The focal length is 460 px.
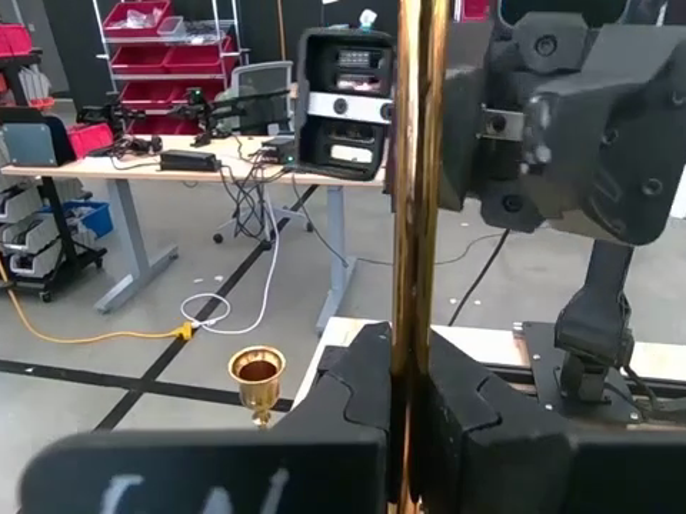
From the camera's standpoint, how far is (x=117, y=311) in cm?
244.8

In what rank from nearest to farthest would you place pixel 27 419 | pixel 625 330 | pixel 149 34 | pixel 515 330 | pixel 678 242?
1. pixel 625 330
2. pixel 515 330
3. pixel 27 419
4. pixel 678 242
5. pixel 149 34

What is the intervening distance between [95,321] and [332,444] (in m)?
2.659

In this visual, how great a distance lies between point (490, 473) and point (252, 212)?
11.158 ft

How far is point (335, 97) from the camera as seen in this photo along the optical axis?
0.604ft

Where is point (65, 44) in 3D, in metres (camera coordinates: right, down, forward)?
(-2.711, -2.072, 4.562)

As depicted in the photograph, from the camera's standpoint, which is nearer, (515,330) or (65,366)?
(515,330)

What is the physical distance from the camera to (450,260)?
285.2 cm

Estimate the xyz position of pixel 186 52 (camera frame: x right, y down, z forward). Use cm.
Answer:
(-145.8, -191.4, 434.6)

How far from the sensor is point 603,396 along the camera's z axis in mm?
610

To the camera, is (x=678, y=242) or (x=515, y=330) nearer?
(x=515, y=330)

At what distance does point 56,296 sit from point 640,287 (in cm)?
326.0

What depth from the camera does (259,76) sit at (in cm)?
277.0

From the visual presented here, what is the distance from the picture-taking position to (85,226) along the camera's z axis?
2.975 meters

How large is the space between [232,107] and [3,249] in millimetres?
1395

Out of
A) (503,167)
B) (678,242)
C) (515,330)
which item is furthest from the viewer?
(678,242)

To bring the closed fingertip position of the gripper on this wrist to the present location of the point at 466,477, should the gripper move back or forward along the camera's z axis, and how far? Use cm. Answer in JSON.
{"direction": "back", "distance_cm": 5.0}

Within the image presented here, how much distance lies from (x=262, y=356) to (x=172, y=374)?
1.910m

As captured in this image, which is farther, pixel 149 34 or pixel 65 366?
pixel 149 34

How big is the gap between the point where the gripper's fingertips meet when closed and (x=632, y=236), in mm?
83

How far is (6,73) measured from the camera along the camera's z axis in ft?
7.181

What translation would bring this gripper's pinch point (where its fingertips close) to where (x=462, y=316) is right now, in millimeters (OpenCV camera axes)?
(594, 281, 2224)

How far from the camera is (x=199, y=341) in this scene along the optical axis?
2201mm

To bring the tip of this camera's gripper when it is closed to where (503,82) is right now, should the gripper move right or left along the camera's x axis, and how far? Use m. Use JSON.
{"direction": "right", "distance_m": 0.043}

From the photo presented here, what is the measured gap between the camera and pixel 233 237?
10.499ft

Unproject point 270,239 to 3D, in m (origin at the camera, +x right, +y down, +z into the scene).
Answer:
(-0.489, -0.122, 3.173)

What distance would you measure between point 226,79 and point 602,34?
468.2cm
